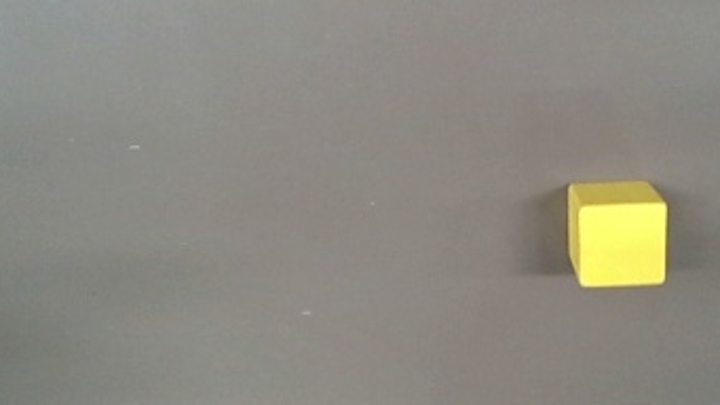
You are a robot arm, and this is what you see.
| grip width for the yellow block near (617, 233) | 6 cm |
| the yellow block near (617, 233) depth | 46 cm |
